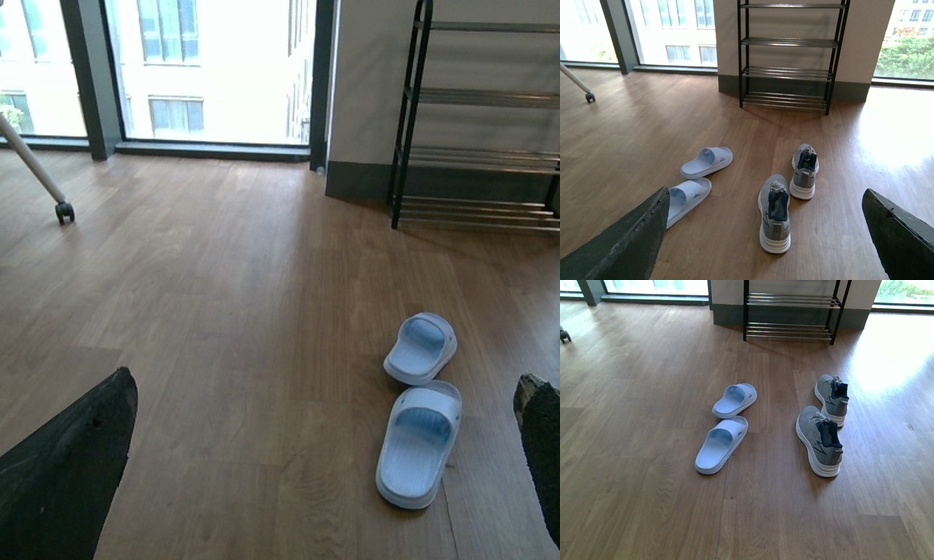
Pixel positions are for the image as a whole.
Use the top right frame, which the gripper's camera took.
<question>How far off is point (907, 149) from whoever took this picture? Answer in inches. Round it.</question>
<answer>About 40 in</answer>
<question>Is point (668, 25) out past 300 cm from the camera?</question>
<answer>No</answer>
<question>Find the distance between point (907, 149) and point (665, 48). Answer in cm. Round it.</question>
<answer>About 200 cm</answer>
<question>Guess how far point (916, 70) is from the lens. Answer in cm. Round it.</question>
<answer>About 173 cm</answer>
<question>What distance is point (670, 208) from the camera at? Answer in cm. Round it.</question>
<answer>About 69 cm</answer>
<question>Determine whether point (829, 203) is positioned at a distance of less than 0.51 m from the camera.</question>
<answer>No</answer>
